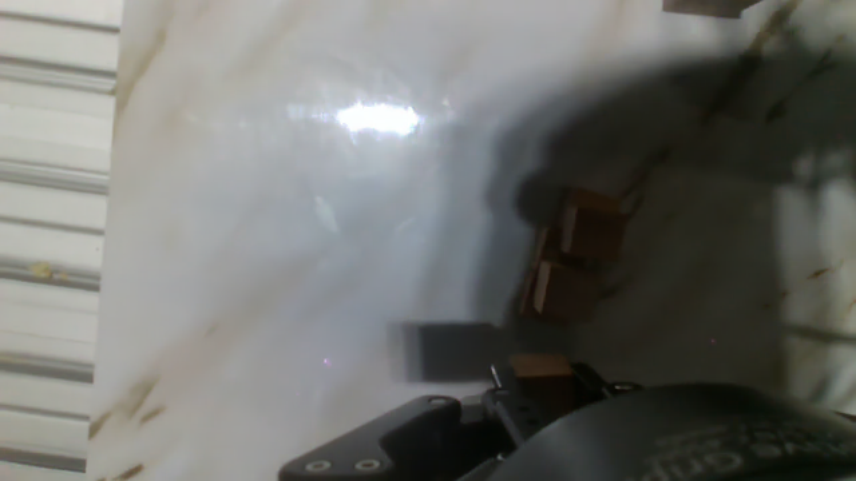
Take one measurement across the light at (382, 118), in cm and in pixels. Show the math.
True size ≈ 3.7 cm
Edge pixels: (336, 115), (419, 121)
Size in pixels = √((419 − 336)² + (121 − 115)²) = 83 px
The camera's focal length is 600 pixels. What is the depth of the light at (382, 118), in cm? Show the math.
Distance from the camera = focal length × true size ÷ size in pixels = 600 × 3.7 ÷ 83 = 26.7 cm
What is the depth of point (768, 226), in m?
0.274
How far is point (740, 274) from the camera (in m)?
0.277
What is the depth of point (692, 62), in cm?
26.5
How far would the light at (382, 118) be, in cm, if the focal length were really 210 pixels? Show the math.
Distance from the camera = focal length × true size ÷ size in pixels = 210 × 3.7 ÷ 83 = 9.4 cm
